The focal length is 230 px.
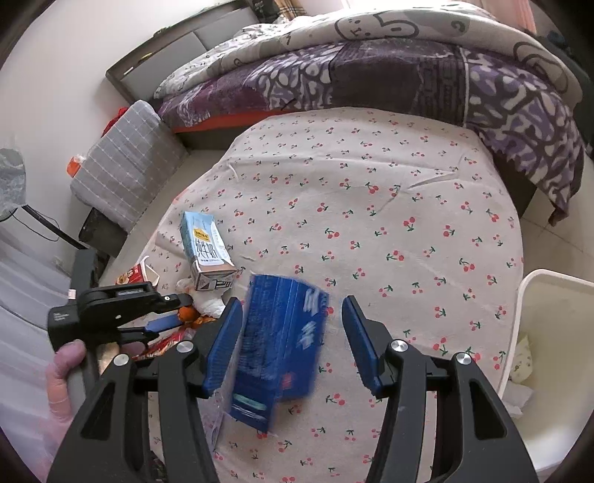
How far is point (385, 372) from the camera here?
66 mm

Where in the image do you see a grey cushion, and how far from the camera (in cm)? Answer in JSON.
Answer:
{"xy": [123, 163], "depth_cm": 96.0}

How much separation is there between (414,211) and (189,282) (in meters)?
0.290

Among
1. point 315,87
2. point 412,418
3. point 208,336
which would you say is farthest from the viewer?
point 315,87

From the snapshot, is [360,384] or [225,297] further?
[225,297]

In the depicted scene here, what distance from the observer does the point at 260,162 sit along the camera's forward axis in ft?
1.216

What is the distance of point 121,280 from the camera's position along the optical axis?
1.076 ft

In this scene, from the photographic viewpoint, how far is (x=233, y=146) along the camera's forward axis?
49.5 centimetres

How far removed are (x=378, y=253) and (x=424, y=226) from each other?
60 millimetres

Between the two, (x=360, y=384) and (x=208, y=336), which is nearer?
(x=208, y=336)

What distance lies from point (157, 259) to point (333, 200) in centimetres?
33.8

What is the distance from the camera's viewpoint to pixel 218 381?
0.076 meters

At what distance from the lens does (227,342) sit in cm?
9.3

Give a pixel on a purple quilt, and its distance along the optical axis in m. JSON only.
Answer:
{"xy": [408, 74], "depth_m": 0.271}

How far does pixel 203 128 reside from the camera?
887 millimetres

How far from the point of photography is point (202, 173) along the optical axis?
1.060 metres

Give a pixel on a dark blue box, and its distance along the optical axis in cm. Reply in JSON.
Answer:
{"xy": [282, 342], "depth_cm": 16.5}

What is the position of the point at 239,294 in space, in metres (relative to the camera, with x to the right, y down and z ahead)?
(-0.065, 0.059, 0.271)

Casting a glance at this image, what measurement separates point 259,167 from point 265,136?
10.7 cm

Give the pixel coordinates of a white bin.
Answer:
(550, 372)

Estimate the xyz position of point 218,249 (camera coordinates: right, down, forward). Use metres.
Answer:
(-0.098, 0.004, 0.292)
